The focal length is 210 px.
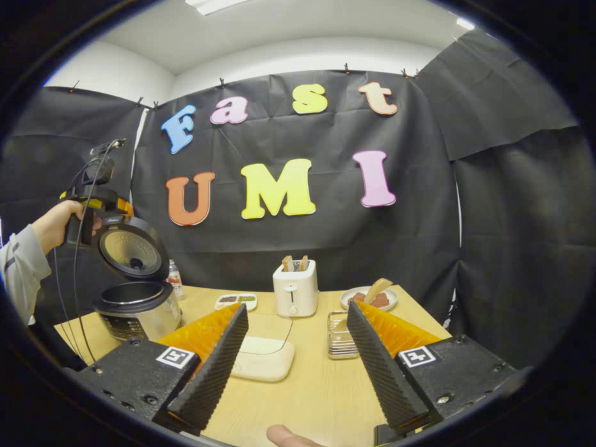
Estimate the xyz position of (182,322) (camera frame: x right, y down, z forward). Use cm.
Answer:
(-36.6, 35.6, 50.6)

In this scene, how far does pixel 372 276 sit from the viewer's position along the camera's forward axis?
884 millimetres

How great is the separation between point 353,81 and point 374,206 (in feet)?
2.975

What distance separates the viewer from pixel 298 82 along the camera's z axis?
964 mm

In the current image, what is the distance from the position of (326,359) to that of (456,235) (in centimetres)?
92.5

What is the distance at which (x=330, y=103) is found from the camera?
949 mm

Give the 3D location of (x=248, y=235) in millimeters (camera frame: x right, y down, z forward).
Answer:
(-236, 64, 954)

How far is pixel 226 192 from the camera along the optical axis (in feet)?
3.174

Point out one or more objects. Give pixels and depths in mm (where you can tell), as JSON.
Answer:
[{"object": "small dish", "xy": [235, 301]}, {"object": "chopstick holder", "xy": [342, 336], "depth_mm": 356}, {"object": "toaster", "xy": [295, 288], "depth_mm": 575}, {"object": "wooden spoon", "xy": [376, 290], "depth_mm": 387}, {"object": "rice cooker", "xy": [138, 310], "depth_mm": 333}]

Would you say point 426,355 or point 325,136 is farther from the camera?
point 325,136

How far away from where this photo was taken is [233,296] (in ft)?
2.474

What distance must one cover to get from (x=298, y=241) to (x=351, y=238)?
245mm

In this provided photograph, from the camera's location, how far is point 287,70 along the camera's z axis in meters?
1.013

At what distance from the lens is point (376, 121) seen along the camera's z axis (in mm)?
919

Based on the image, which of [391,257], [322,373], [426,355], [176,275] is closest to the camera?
[426,355]

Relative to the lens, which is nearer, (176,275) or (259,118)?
(176,275)

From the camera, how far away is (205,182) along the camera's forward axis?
966 millimetres

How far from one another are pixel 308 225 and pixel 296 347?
0.613m
